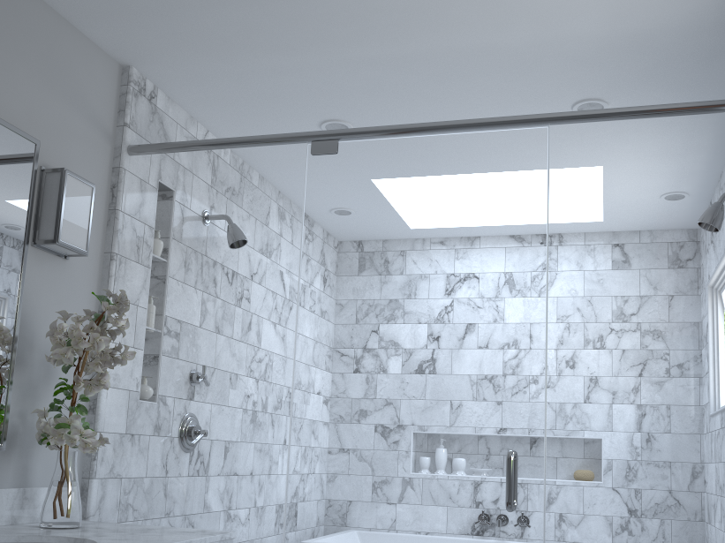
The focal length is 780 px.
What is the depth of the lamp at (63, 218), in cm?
258.0
